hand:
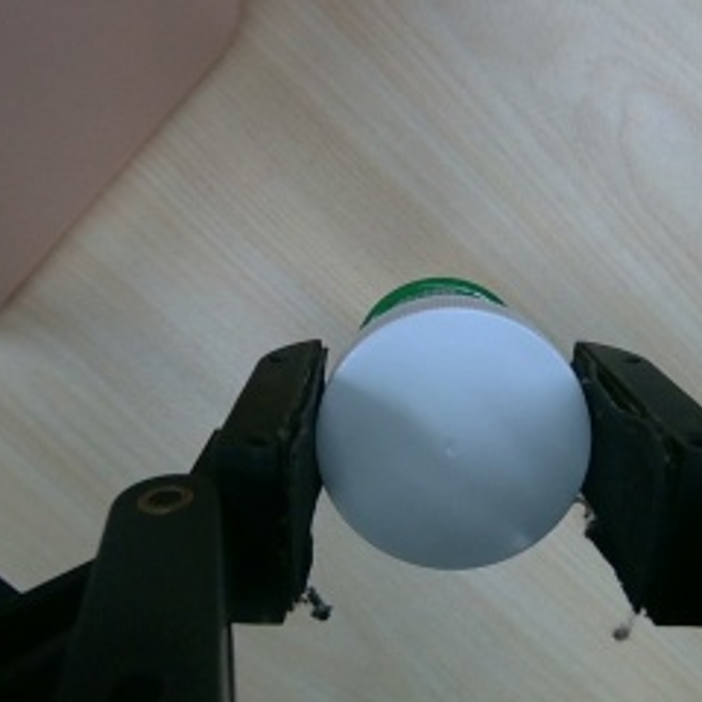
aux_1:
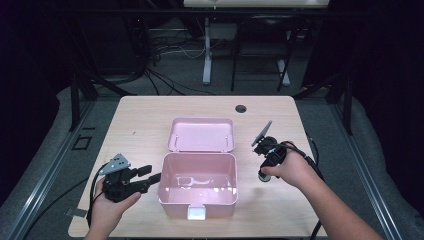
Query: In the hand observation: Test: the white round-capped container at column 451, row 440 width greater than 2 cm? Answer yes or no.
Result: Yes.
